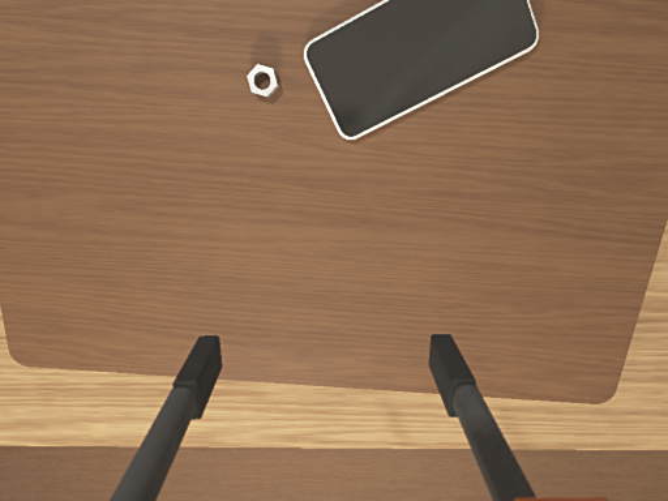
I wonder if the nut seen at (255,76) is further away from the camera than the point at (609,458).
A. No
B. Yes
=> A
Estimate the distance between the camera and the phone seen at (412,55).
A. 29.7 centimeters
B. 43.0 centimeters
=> A
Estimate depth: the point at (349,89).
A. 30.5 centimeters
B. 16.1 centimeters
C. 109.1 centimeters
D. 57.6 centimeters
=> A
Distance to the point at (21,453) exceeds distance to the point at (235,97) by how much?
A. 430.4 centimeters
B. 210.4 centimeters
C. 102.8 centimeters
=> C
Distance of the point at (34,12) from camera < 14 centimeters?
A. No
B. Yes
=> A
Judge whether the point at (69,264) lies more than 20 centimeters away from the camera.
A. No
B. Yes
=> B
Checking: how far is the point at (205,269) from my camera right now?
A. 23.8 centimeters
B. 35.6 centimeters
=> B
